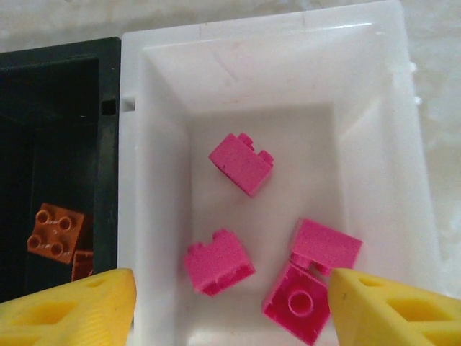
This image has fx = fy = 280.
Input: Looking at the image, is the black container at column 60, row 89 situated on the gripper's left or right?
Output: It's left for the black container at column 60, row 89.
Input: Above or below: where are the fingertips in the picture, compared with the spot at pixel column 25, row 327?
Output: The fingertips appear above the spot at pixel column 25, row 327 in the picture.
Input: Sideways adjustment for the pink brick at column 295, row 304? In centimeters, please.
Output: Close to 3.5 cm to the right.
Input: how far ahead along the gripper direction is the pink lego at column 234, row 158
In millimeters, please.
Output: Still 80 mm.
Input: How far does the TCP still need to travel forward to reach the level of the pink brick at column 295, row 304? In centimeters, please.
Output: Around 3.8 cm to go.
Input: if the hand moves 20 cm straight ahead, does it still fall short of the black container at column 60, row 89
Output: No.
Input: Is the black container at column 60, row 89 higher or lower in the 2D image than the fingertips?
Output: In the 2D image, the black container at column 60, row 89 appears higher than the fingertips.
